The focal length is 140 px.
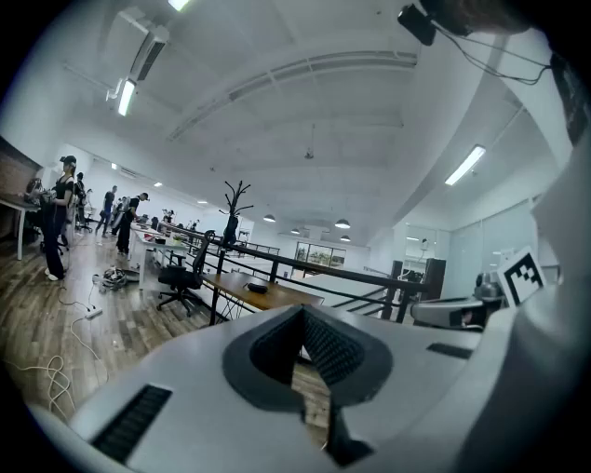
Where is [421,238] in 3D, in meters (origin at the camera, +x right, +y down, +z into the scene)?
(3.397, 0.065, 3.045)

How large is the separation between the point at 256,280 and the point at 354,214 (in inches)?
185.92

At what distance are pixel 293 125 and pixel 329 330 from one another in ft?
11.379

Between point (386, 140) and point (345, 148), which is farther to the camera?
point (345, 148)

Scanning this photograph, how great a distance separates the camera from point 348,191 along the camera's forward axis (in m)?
4.509

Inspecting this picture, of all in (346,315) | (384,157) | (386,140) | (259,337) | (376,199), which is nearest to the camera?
(259,337)

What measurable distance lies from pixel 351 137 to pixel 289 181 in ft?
8.857

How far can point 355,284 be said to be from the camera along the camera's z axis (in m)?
2.616

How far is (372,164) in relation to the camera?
311.7 cm

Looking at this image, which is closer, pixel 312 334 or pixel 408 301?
pixel 312 334

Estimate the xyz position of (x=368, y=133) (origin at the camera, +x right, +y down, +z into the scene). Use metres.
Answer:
(1.462, -2.097, 2.285)

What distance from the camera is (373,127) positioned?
81.91 inches

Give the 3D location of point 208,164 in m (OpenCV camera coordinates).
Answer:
(-2.923, -2.402, 3.977)

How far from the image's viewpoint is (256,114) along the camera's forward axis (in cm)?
232.6

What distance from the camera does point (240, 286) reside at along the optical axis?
3.676 feet

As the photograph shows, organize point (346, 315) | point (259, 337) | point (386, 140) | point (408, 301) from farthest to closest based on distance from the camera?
point (386, 140) > point (408, 301) > point (346, 315) > point (259, 337)

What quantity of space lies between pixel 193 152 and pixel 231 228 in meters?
4.195

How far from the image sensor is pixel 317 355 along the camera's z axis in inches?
3.13

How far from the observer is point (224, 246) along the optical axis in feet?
4.556

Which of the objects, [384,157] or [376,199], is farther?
[376,199]

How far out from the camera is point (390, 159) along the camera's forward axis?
274.1 centimetres

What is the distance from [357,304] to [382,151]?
332.3 cm

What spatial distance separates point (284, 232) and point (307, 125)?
12.272 feet
